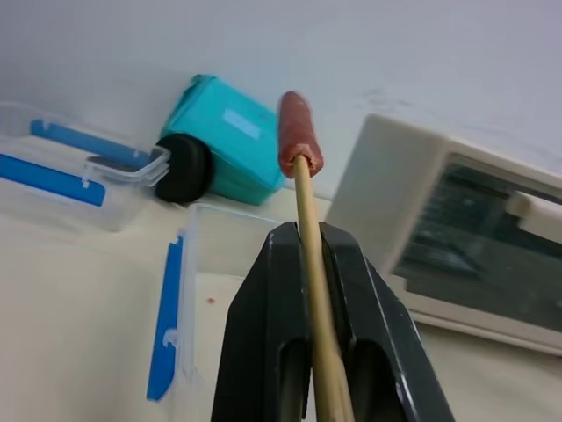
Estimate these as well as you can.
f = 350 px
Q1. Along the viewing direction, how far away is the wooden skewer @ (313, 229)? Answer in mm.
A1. 83 mm

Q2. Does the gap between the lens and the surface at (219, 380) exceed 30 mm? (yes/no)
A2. yes

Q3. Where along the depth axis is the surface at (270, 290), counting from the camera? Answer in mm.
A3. 65 mm

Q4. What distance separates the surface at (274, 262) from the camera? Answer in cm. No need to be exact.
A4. 7 cm

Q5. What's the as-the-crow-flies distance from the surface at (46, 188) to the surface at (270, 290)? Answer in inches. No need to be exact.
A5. 14 in

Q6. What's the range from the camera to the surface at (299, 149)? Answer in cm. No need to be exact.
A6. 12 cm

